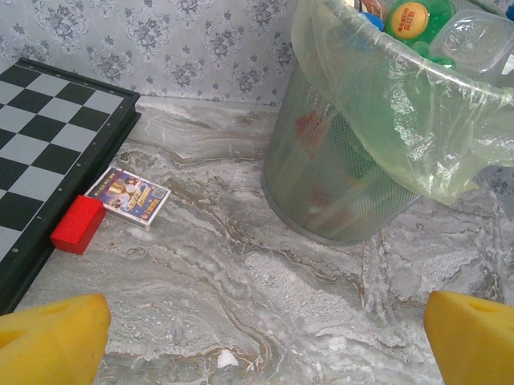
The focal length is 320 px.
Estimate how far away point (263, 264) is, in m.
0.410
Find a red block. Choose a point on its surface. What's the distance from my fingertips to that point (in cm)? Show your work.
Where the fingertips would meet: pixel (265, 311), depth ~ 9.3 cm
Red block: pixel (72, 236), depth ~ 33.9 cm
Ahead = object depth - fingertip depth = 33.9 - 9.3 = 24.6 cm
Right of the fingertips ~ -20.6 cm
Down from the fingertips ~ 1.2 cm
Total distance = sqrt(ahead**2 + right**2 + down**2) = sqrt(24.6**2 + (-20.6)**2 + 1.2**2) = 32.1 cm
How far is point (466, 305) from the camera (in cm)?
7.8
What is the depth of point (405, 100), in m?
0.231
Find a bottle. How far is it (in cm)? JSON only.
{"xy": [414, 22], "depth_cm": 29.8}
